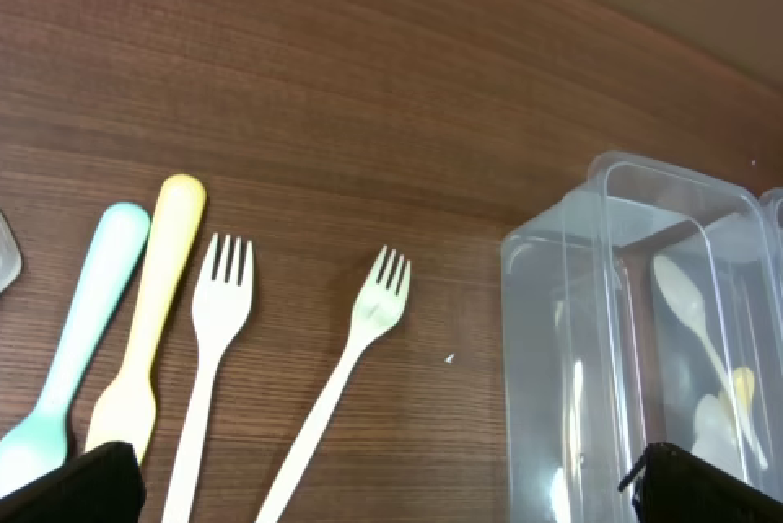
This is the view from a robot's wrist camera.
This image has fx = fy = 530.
**Question:** Turned upside down by a half turn, would the image show the yellow handle at (181, 199) in its right half?
**Answer:** Yes

**Question:** If the wrist turned the camera toward the yellow handle at (181, 199), would it be turning right or left?
**Answer:** Left

